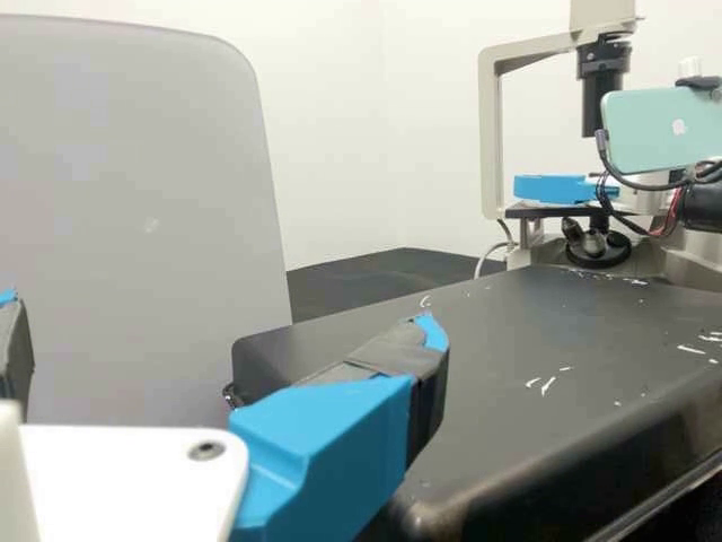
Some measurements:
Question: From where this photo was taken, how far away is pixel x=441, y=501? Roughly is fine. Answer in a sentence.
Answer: Pixel x=441, y=501 appears at a camera distance of 0.20 metres.

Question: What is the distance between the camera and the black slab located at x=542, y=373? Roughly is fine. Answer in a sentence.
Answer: The z-distance from the camera to the black slab located at x=542, y=373 is 0.29 metres.

